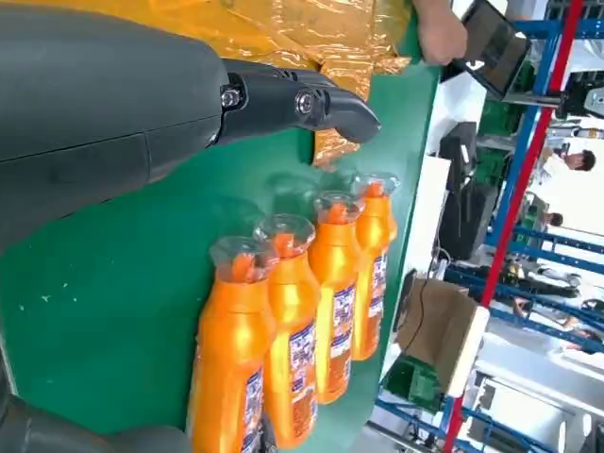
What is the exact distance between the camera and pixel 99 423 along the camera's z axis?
0.307 m

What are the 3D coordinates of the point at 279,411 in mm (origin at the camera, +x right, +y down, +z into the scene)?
(-25, 204, 442)

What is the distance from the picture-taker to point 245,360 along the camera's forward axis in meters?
0.344

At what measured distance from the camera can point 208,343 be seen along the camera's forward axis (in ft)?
1.124

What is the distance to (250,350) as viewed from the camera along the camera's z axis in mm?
346

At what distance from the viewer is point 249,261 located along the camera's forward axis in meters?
0.341

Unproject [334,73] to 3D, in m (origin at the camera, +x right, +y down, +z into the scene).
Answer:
(0.034, -0.166, 0.442)

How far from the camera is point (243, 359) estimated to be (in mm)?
343

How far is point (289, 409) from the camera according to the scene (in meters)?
0.446

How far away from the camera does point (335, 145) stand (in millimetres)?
493

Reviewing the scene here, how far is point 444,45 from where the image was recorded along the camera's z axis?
0.642m

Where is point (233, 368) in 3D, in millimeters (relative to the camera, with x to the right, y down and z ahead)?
(-59, 122, 343)
